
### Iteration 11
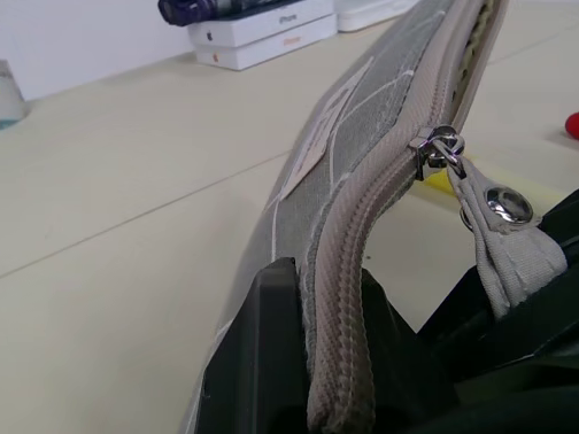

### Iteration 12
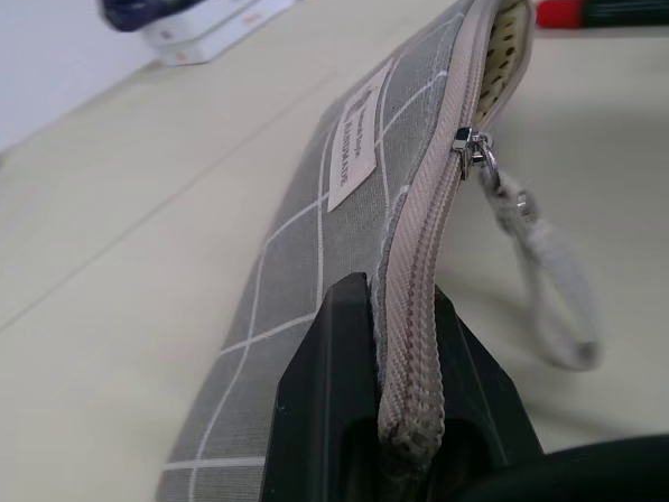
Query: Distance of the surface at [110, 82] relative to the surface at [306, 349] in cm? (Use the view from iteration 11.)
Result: 57.4 cm
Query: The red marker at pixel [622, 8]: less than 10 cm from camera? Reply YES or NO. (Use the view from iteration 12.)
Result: NO
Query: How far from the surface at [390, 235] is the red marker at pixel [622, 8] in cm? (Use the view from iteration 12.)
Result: Best guess: 25.5 cm.
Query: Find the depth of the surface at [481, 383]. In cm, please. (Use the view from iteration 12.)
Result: Somewhere near 6.2 cm.
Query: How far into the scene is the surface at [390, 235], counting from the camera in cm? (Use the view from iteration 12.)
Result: About 7.9 cm from the camera.
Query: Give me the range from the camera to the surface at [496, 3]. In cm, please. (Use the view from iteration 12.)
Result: It's 13.4 cm away.
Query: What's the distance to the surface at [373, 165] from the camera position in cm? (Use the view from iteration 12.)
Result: Somewhere near 12.7 cm.
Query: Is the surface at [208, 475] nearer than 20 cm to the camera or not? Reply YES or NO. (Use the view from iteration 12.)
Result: YES
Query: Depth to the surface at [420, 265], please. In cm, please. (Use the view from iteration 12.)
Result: I'd estimate 7.3 cm.
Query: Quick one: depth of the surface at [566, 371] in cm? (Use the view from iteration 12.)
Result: 11.0 cm from the camera.
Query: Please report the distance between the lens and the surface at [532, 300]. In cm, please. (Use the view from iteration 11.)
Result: The camera is 7.2 cm from the surface at [532, 300].
